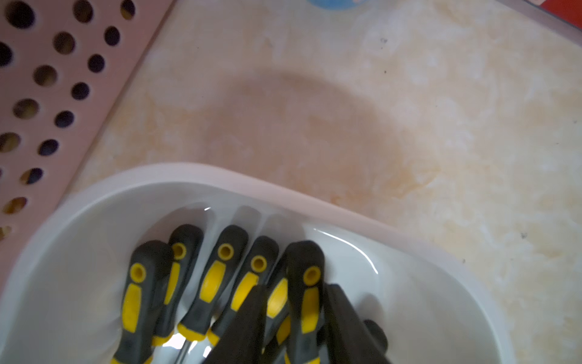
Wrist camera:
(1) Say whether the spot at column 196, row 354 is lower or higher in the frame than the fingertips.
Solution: lower
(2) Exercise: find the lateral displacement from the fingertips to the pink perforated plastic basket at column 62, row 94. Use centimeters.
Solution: left by 10.5
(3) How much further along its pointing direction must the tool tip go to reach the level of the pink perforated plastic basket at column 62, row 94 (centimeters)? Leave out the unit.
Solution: 3.7
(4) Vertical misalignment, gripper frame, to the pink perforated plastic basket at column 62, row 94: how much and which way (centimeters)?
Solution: up by 7.9
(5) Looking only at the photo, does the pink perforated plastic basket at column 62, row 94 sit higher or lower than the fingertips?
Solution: higher
